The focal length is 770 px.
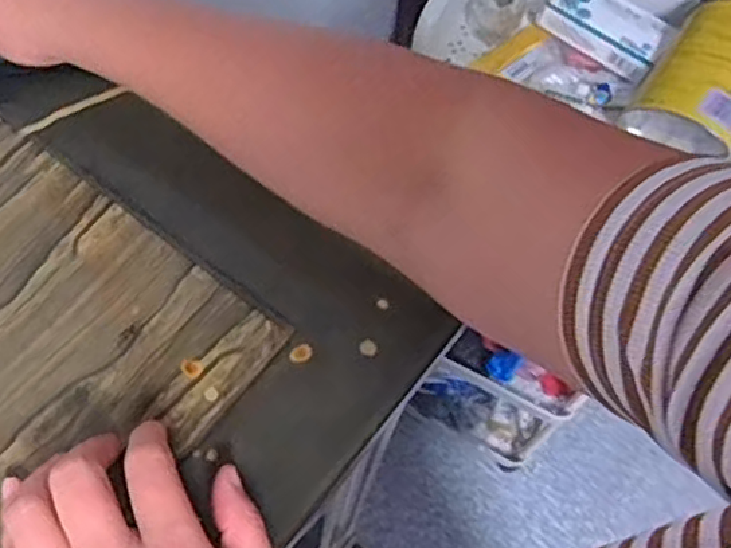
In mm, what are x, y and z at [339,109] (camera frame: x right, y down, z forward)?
(-13, -75, 360)

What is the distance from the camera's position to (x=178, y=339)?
392 millimetres

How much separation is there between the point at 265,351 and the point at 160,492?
10.1cm

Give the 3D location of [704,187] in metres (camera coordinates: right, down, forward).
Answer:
(0.117, -0.029, 0.290)

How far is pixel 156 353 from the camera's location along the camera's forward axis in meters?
0.387

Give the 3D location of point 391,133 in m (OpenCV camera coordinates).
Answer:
(0.010, -0.061, 0.350)

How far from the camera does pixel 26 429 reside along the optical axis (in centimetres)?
36.4

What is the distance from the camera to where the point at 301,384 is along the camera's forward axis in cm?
38.5

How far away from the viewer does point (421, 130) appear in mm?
343

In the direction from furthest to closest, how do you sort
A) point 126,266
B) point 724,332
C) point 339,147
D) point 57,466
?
point 126,266
point 339,147
point 57,466
point 724,332

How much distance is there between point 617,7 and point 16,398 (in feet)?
2.425

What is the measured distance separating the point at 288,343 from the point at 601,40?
1.963ft

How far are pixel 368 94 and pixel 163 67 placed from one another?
118mm

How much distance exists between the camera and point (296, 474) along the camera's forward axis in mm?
360

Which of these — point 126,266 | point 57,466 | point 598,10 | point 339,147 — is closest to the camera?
point 57,466

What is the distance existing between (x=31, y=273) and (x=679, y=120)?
613mm

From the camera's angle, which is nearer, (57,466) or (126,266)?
(57,466)

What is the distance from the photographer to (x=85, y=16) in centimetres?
41.4

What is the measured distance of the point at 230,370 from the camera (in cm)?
38.5

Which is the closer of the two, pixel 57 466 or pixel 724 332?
pixel 724 332

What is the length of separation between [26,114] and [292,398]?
0.775 feet

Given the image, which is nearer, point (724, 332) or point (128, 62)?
point (724, 332)

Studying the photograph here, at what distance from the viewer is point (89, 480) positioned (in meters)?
0.304
